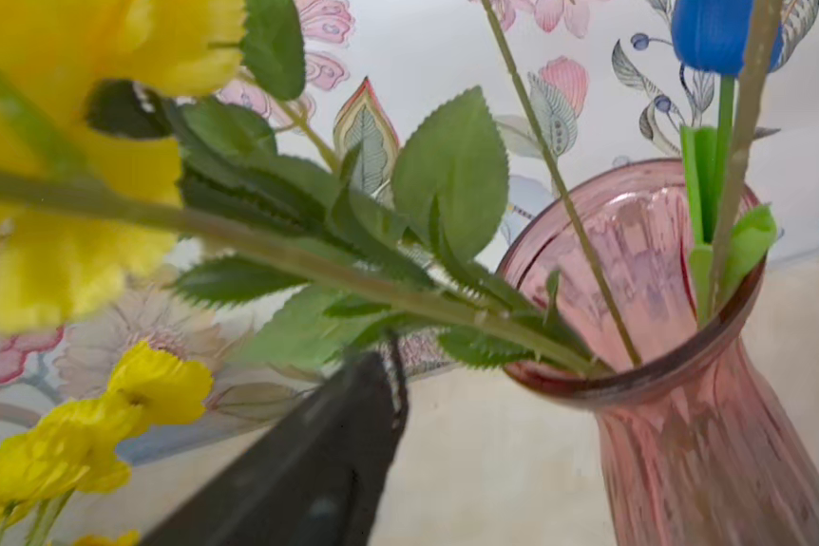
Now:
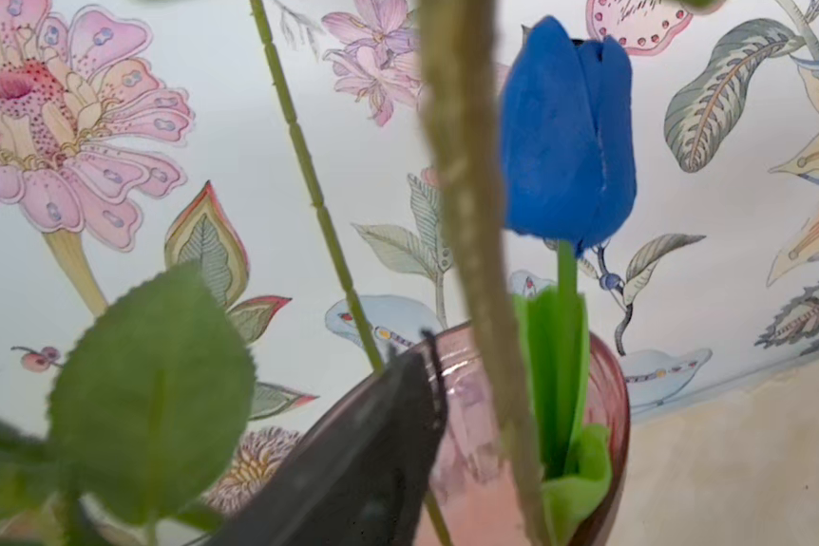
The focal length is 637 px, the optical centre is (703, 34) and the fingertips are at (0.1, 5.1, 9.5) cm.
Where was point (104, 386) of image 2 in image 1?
[420, 174]
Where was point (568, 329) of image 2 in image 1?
[720, 155]
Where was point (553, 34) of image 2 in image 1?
out of view
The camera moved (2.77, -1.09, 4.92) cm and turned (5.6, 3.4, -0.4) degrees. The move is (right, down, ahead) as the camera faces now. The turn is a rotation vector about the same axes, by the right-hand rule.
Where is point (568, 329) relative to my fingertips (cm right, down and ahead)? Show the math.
Same point in image 1: (720, 155)
Lens distortion: small
With the camera's turn undone = (720, 155) rotated by (-5.6, -3.4, 0.4) degrees = (681, 221)
Shift in x = 681 - 568 = 113 px
Pixels from centre = 681 - 703 = -22 px
Depth = (focal length * move right - pixels from centre * move ahead) / shift = (637 * 2.77 - (-22) * 4.92) / 113 = (1764.49 - (-108.24)) / 113 = 1872.73 / 113 = 16.6 cm
Right of the camera ~ -3.5 cm
Down from the camera ~ 7.1 cm
From the fingertips = (right, down, depth) - fingertips = (-3.5, 7.1, 16.6) - (0.1, 5.1, 9.5) = (-3.6, 2.0, 7.1) cm
Would the fingertips close on that exact spot? no
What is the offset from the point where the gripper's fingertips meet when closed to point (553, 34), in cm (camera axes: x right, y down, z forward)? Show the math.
Same point in image 1: out of view, so can't triangulate
Depth by eye ~ 13.2 cm
Right of the camera = (x - centre x) * depth / focal length = (553 - 703) * 13.2 / 637 = -3.1 cm
Down from the camera = (y - centre y) * depth / focal length = (34 - 34) * 13.2 / 637 = 0.0 cm
From the fingertips = (right, down, depth) - fingertips = (-3.1, 0.0, 13.2) - (0.1, 5.1, 9.5) = (-3.2, -5.1, 3.7) cm
Would the fingertips close on that exact spot? no
